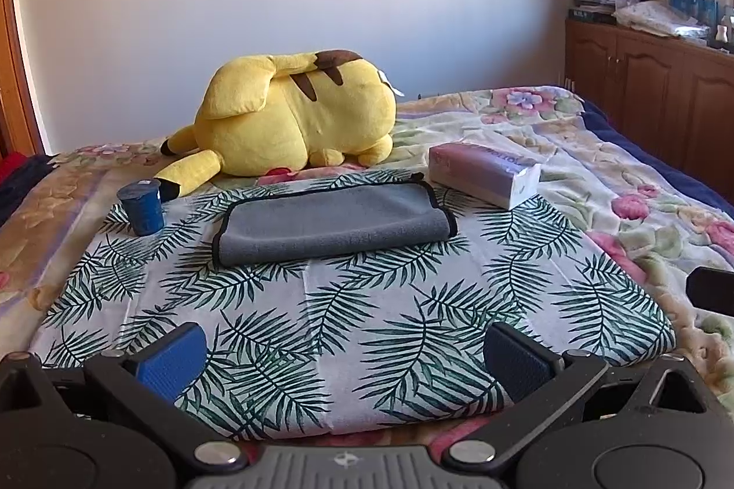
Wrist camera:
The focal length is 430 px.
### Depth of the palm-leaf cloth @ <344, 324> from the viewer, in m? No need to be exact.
0.40m from the camera.

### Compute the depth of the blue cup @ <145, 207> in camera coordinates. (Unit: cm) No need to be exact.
It's 55cm away.

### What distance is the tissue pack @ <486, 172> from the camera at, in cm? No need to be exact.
Close to 58cm.

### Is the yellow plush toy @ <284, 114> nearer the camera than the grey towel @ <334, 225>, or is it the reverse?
The grey towel, I think.

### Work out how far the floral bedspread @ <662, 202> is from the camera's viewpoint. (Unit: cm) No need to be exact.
Close to 59cm.

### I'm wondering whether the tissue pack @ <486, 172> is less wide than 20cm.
Yes

